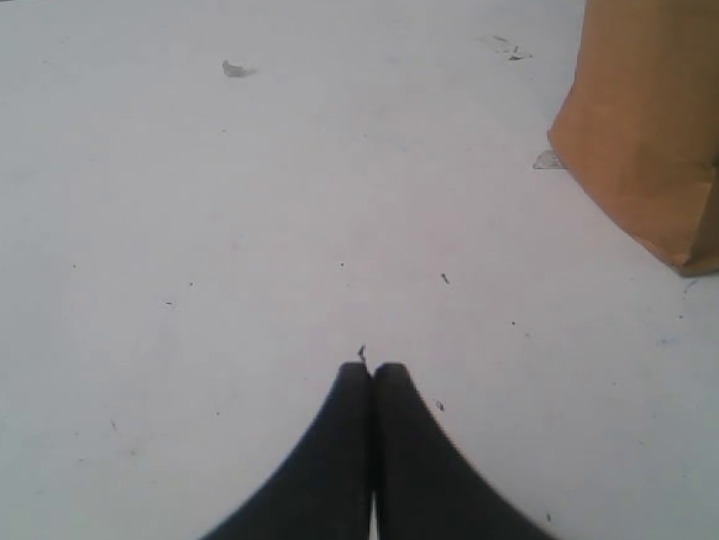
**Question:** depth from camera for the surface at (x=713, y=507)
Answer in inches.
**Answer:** Close to 9.3 inches.

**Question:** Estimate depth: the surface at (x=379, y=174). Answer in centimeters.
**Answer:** It's about 39.0 centimeters away.

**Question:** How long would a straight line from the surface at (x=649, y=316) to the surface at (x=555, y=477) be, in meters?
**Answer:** roughly 0.104 meters

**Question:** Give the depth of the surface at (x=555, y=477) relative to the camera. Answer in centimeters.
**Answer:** The camera is 24.7 centimeters from the surface at (x=555, y=477).

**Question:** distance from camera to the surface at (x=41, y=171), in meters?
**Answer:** 0.408 meters from the camera.

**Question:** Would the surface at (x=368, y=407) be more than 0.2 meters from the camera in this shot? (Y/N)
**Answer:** N

